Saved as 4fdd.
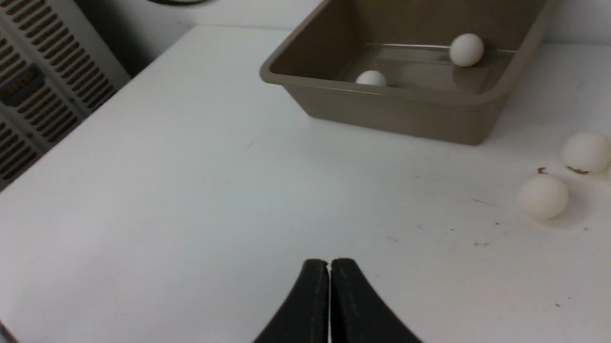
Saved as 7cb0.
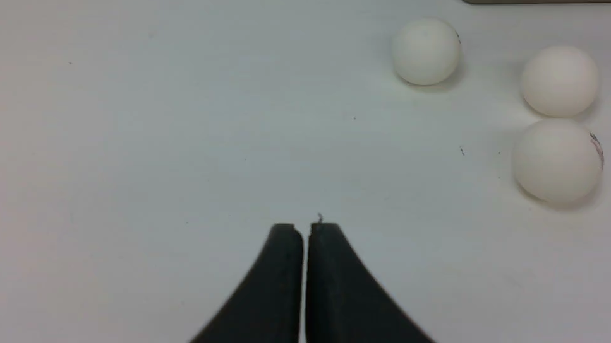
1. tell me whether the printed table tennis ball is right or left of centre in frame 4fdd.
right
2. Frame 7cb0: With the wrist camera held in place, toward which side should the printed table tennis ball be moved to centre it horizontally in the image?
left
